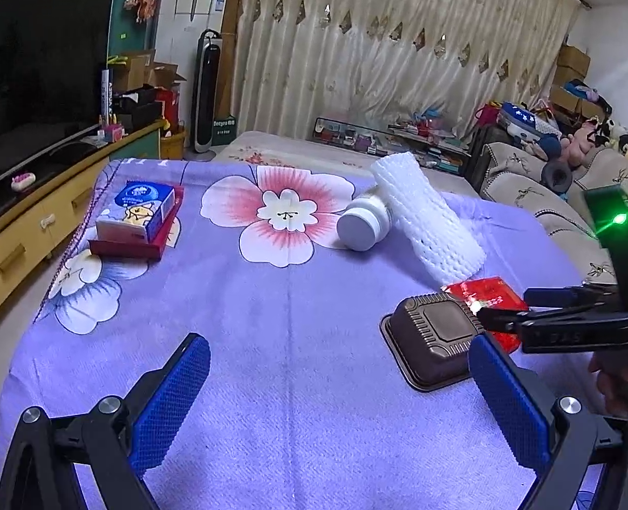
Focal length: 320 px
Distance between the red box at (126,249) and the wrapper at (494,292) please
~330 millimetres
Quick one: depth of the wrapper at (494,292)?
~265 millimetres
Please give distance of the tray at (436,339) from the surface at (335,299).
~87 millimetres
